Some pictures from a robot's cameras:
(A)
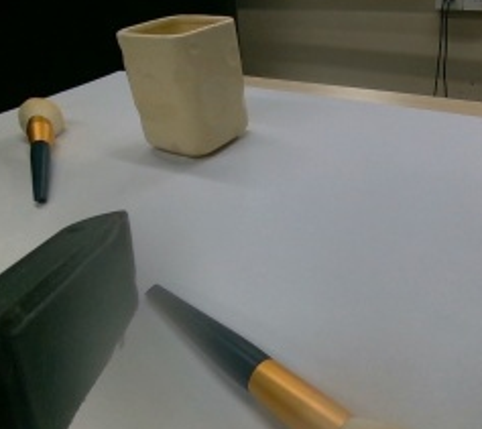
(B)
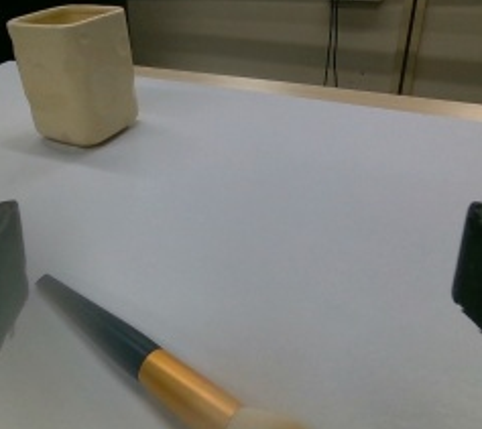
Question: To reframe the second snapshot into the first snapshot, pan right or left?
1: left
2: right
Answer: 1

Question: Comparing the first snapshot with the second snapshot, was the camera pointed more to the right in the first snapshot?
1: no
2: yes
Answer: 1

